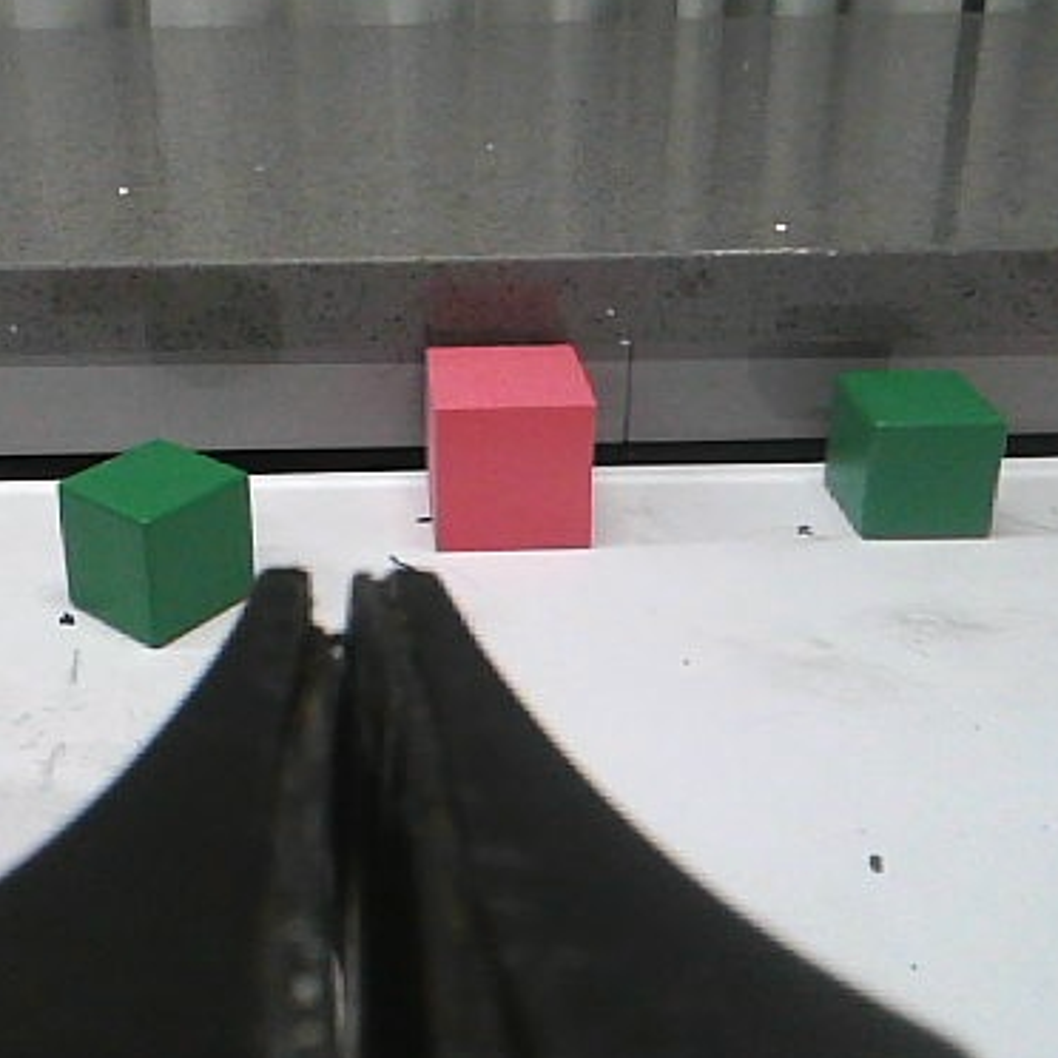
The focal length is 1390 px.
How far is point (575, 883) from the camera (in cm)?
7.2
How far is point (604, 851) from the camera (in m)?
0.075
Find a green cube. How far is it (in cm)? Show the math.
Pixel: (152, 541)
Endpoints: (151, 441), (164, 643)
Span in the image = √((164 − 151)² + (643 − 441)²) = 202 px
True span ≈ 7.3 cm
Depth = focal length × true span ÷ span in the image = 1390 × 7.3 ÷ 202 = 50.2 cm
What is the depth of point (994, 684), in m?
0.447
